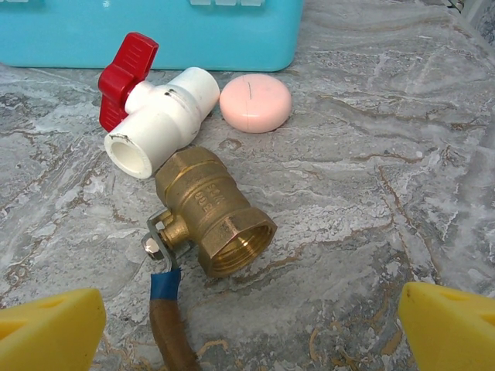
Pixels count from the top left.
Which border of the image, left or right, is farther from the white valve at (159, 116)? Right.
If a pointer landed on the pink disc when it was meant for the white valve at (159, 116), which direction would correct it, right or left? Left.
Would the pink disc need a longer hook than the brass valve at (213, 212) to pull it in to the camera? Yes.
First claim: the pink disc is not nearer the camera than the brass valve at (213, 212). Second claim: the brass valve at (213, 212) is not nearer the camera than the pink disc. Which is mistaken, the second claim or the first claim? The second claim.
